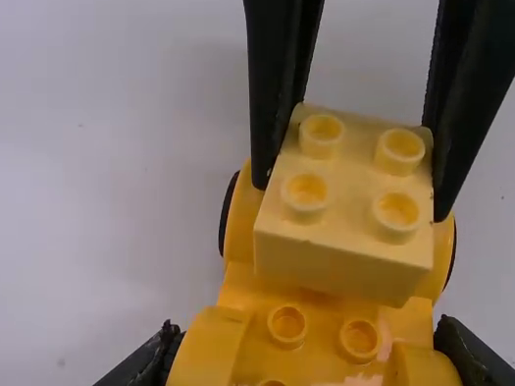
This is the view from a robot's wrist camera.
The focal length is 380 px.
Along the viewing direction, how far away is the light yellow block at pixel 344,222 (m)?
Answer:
0.07m
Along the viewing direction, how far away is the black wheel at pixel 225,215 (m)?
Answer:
0.10m
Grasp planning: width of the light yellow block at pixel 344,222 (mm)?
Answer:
33mm
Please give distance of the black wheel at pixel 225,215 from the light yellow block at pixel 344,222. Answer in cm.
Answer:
4cm
